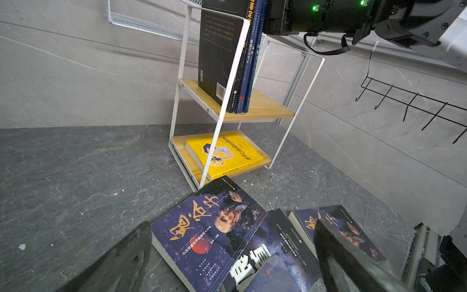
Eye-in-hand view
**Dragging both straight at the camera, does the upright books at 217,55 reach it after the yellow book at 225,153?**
no

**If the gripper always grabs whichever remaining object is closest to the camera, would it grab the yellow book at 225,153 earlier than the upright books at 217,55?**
no

